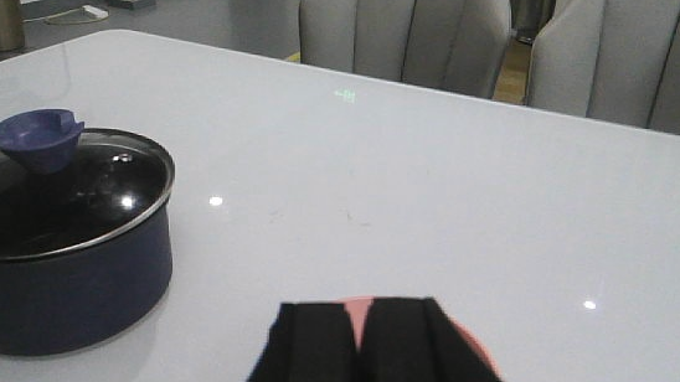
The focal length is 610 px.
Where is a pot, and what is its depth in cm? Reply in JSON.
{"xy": [62, 243], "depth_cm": 38.0}
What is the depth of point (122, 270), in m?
0.410
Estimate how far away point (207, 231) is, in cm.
55.3
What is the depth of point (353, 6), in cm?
130.1
